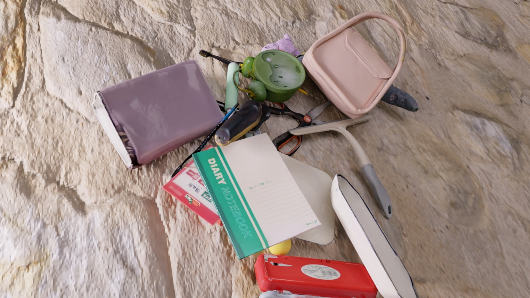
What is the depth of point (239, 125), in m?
0.691
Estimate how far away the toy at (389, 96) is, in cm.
92.2
